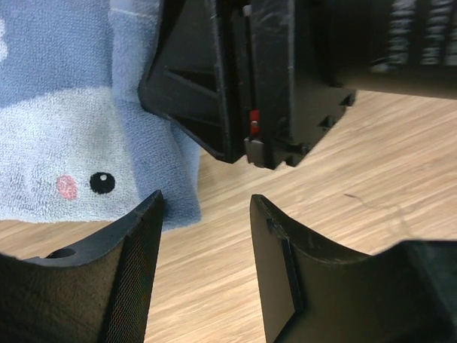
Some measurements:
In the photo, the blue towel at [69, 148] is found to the left of the gripper.
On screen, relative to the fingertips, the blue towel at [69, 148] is higher.
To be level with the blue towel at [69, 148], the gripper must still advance 0.027 meters.
